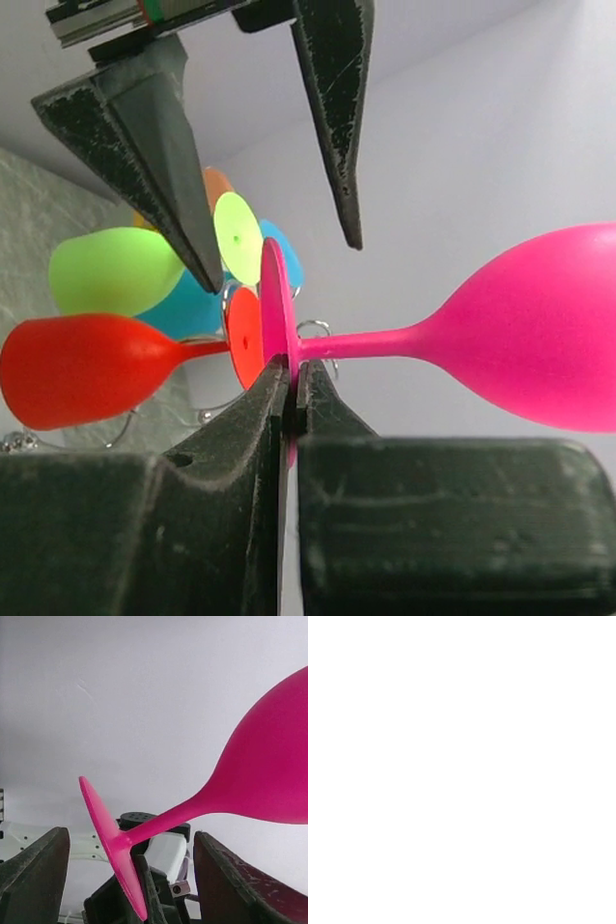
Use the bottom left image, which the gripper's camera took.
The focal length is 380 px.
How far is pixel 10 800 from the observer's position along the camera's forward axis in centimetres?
90.6

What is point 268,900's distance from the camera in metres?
0.08

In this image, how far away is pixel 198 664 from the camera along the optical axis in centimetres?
85.7

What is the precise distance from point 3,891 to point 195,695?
81.7 cm

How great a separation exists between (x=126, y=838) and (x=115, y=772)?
0.71 m

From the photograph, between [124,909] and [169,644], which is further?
[169,644]

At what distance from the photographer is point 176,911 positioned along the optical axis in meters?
0.25

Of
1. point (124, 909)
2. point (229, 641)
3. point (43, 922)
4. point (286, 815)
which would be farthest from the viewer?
point (229, 641)

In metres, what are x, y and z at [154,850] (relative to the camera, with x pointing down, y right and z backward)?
(0.117, 0.001, -0.541)

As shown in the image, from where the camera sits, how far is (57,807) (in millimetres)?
902

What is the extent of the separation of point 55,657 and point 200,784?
17.72 inches

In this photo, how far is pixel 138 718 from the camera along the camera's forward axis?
34.44 inches

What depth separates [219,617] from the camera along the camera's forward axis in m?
0.85

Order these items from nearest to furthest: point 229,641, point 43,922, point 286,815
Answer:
point 43,922
point 286,815
point 229,641

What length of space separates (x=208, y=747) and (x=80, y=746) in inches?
11.78

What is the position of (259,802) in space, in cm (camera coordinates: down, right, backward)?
(1.5, 4.8, -17.7)

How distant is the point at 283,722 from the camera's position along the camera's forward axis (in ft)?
0.55

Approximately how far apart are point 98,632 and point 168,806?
1.424 feet

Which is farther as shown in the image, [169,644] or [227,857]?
[169,644]

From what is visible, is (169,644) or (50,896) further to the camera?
(169,644)

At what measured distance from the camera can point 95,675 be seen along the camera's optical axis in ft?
2.86

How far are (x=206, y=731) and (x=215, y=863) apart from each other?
0.78 metres

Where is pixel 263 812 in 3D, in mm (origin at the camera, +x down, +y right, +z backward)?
(20, 51, -179)
